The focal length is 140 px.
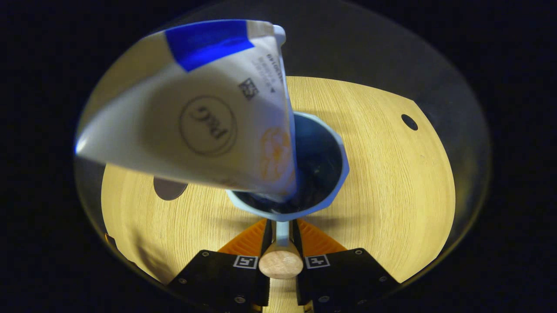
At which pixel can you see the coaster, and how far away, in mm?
(167, 190), 158 mm

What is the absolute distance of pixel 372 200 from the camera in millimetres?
143

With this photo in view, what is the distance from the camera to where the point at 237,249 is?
3.03 inches

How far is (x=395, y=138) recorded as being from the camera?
0.618 ft

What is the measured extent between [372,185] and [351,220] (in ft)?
0.20

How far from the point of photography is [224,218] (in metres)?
0.14

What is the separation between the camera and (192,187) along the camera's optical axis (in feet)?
0.53

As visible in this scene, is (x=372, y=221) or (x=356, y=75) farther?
(x=356, y=75)

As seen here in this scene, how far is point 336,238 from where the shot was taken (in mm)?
126

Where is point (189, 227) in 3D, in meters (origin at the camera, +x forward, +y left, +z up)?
(0.133, 0.116, -0.098)

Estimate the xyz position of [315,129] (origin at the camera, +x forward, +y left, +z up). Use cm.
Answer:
(9.6, -2.6, 2.6)

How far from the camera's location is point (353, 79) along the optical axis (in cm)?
26.3

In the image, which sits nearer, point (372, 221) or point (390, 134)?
point (372, 221)

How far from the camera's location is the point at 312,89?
26.0cm

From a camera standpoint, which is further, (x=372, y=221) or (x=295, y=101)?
(x=295, y=101)

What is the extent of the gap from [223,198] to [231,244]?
8.0 cm

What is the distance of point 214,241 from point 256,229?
0.07 meters

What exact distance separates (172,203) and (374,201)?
0.903 feet

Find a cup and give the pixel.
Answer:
(319, 165)
